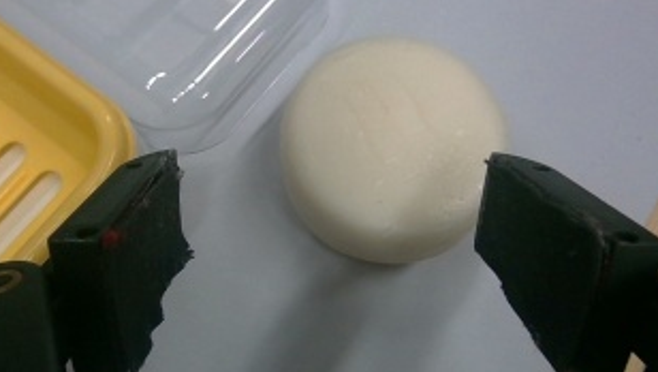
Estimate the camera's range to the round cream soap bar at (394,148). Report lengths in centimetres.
12.6 centimetres

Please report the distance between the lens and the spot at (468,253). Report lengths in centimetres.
15.8 centimetres

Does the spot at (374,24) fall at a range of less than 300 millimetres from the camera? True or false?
true

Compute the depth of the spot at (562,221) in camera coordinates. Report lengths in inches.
3.0 inches

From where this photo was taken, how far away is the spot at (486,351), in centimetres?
14.9 centimetres

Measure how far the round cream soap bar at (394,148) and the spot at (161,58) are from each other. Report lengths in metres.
0.101 metres

